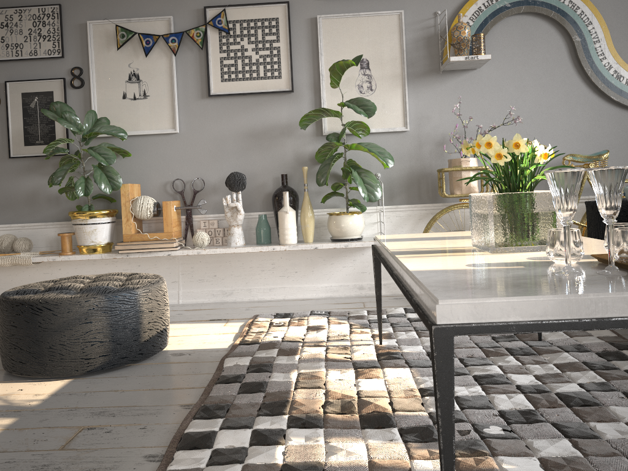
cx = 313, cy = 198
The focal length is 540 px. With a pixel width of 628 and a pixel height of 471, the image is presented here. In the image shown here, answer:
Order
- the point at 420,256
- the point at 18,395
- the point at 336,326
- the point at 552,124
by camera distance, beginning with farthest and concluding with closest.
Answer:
1. the point at 552,124
2. the point at 336,326
3. the point at 18,395
4. the point at 420,256

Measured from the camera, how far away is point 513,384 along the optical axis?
1876mm

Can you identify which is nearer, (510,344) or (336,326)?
(510,344)

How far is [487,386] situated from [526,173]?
76cm

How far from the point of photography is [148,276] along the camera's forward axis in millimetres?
2646

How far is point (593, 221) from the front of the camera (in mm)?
3056

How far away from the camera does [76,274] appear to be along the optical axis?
3.74m

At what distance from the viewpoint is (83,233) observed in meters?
3.42

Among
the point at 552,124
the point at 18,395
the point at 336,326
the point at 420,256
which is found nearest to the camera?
the point at 420,256

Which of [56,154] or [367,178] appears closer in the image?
[367,178]

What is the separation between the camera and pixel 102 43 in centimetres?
369

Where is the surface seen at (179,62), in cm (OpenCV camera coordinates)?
(-91, -93, 370)

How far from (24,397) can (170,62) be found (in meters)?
2.34

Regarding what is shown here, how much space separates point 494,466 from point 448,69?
9.10 ft

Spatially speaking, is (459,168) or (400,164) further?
(400,164)

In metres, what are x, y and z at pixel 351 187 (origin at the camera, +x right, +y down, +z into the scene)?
(0.24, -0.07, 3.45)

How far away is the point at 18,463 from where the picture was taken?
1.50m

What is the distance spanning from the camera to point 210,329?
294 centimetres

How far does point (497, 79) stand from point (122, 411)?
3.00m

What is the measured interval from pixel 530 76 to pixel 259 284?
90.2 inches

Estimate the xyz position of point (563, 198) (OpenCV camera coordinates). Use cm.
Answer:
(53, 0, 115)

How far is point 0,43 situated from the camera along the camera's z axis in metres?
3.71

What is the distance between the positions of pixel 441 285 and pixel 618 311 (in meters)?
0.32
